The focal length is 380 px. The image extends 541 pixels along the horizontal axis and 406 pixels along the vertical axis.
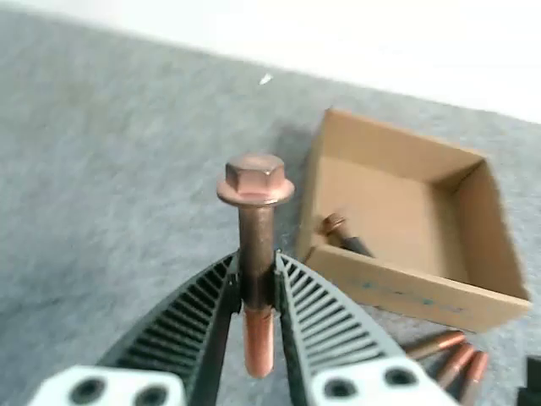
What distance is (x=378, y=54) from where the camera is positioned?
42.9 centimetres

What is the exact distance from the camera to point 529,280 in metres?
0.338

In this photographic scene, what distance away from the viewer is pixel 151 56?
402mm

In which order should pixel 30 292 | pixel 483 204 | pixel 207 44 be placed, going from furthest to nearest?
pixel 207 44 → pixel 483 204 → pixel 30 292

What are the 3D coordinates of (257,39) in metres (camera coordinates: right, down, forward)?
(-0.013, -0.180, 0.419)

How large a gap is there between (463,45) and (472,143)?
109 millimetres

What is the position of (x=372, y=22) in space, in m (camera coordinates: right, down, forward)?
(0.107, -0.189, 0.400)

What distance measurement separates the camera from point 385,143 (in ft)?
1.136

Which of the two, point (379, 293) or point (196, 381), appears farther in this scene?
point (379, 293)

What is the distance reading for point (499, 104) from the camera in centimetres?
47.4

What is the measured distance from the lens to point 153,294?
246mm

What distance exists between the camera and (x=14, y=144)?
290mm

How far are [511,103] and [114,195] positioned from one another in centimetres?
47.0

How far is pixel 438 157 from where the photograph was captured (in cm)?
35.0

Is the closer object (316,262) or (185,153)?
(316,262)

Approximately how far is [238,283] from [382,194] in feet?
0.877

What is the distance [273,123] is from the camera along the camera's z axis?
38.4 centimetres

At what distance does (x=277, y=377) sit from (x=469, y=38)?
15.51 inches

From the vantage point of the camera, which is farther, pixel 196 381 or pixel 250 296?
pixel 250 296

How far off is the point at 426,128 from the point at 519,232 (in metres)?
0.147

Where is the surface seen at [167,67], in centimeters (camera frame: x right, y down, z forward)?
(-10.5, -14.1, 39.6)

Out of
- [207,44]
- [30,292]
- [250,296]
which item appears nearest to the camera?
[250,296]

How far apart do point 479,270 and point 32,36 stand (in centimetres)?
46.0
